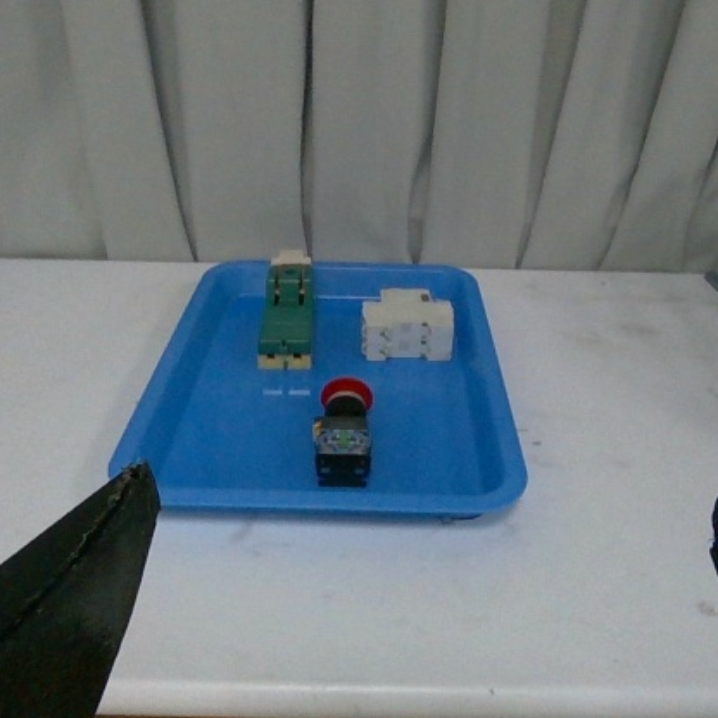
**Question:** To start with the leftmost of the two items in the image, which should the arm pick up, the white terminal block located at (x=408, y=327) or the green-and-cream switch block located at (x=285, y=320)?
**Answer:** the green-and-cream switch block

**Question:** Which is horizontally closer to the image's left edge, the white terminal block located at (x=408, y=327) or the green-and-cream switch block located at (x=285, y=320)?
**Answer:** the green-and-cream switch block

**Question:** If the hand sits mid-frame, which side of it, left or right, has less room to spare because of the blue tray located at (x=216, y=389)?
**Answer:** left

